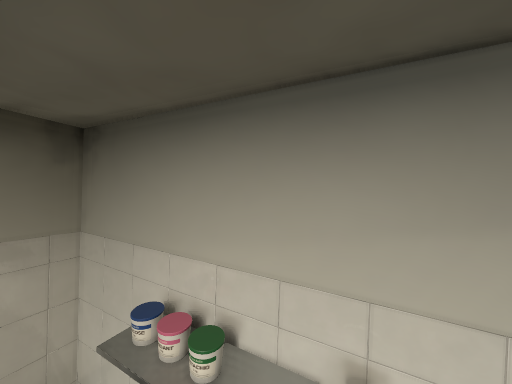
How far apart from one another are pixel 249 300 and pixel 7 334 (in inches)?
59.15

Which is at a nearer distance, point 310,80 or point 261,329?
point 310,80

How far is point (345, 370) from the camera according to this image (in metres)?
0.669

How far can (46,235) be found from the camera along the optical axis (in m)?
1.295

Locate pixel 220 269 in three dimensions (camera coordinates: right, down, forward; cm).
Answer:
(-16.0, 34.9, 89.8)

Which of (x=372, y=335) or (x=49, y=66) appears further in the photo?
(x=49, y=66)

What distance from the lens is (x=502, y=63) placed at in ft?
1.689

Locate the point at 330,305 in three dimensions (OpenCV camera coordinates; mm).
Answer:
(258, 393, 691)

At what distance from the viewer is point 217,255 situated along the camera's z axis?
2.992ft

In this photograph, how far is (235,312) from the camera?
0.862 metres

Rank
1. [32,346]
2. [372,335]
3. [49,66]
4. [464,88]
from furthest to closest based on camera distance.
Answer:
[32,346] → [49,66] → [372,335] → [464,88]

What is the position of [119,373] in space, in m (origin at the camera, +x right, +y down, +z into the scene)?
(-0.841, 1.118, 1.229)

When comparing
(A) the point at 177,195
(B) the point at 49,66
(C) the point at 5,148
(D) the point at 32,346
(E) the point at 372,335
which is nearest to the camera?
(E) the point at 372,335

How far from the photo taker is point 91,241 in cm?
138.3

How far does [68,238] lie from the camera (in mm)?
1392

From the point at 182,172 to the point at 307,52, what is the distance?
0.745 metres

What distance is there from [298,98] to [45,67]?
2.957 ft

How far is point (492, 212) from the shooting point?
52.1cm

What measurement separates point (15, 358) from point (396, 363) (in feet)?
6.589

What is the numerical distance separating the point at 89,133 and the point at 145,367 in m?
1.478

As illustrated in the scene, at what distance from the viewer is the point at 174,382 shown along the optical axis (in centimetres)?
68.3

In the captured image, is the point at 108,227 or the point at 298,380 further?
the point at 108,227

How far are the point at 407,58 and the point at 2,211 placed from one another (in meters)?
2.019
